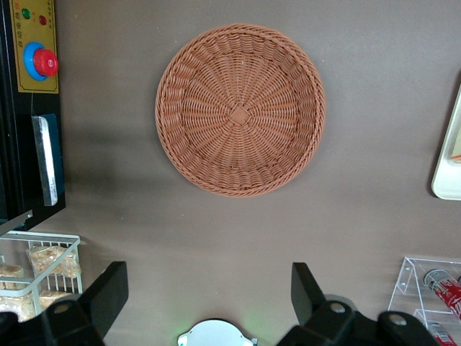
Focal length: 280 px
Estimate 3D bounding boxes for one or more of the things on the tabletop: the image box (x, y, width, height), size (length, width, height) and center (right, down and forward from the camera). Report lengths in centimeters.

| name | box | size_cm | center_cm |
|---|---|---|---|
| round wicker basket | [156, 24, 169, 173] | [28.3, 28.1, 5.8] | [1.7, -10.4, 50.6] |

